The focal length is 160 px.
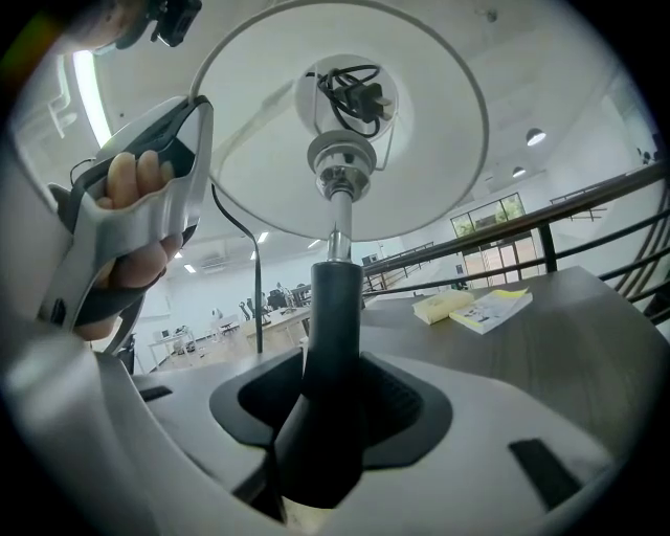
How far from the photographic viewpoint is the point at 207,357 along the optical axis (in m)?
3.055

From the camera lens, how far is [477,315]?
0.404 m

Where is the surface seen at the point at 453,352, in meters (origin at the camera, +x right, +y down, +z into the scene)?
(0.319, 0.230, 0.339)

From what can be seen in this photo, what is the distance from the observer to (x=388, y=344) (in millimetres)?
520

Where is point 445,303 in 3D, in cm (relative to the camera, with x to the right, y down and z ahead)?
(43.2, 14.1, 54.3)

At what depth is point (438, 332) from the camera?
46.4 centimetres

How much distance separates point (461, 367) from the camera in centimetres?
27.7

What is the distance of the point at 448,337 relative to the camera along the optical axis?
40.9 cm

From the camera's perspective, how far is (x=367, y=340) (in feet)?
2.010

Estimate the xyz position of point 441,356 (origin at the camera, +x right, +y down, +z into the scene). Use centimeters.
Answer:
(28.5, 24.2, 34.9)

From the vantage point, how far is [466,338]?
36.2cm

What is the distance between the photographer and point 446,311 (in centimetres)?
52.0
